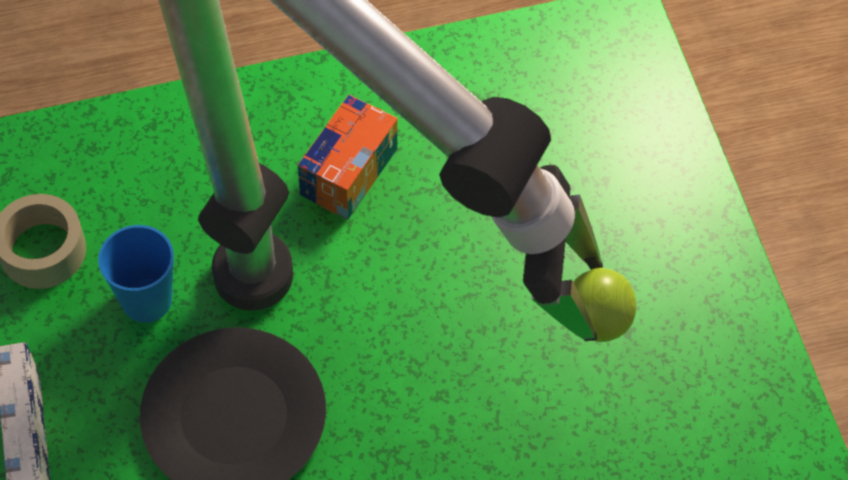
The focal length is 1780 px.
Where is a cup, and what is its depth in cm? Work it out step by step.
Position in the image: (138, 268)
Edge pixels: (119, 230), (167, 311)
Span in the image = √((167 - 119)² + (311 - 230)²) = 94 px
True span ≈ 11.5 cm
Distance = focal length · true span / span in the image = 1780 · 11.5 / 94 = 217.8 cm
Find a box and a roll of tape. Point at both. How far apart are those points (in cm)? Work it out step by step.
Box: pixel (348, 156), depth ≈ 215.4 cm
Roll of tape: pixel (52, 264), depth ≈ 210.2 cm
Gap across the image ≈ 37.1 cm
Depth gap = 215.4 - 210.2 = 5.2 cm
Distance = √(gap across the image² + depth gap²) = √(37.1² + 5.2²) = 37.5 cm
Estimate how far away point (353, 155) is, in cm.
215.5
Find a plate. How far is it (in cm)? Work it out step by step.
Position in the image: (233, 408)
Edge pixels: (141, 403), (325, 403)
Span in the image = 325 - 141 = 184 px
True span ≈ 21.2 cm
Distance = focal length · true span / span in the image = 1780 · 21.2 / 184 = 205.1 cm
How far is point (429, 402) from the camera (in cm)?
207.5
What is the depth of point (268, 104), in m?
2.275
